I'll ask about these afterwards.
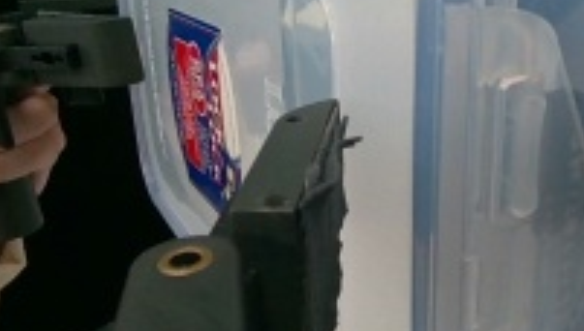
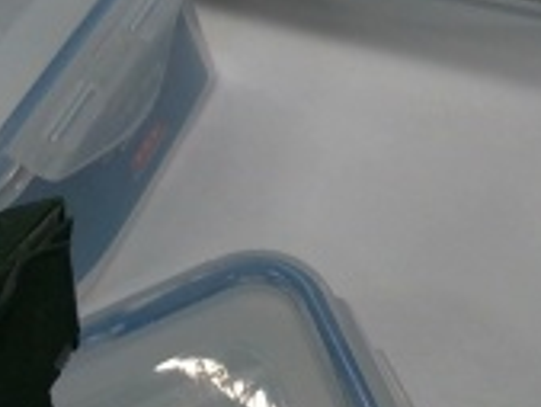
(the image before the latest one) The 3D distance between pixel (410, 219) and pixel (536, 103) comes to 0.025 m.
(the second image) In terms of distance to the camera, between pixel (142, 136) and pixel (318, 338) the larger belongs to pixel (142, 136).
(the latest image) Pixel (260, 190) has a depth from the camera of 0.230 m.
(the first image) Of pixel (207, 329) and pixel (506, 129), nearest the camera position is pixel (207, 329).
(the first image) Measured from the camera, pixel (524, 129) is 0.087 m away.
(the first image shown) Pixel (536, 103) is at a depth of 0.087 m.
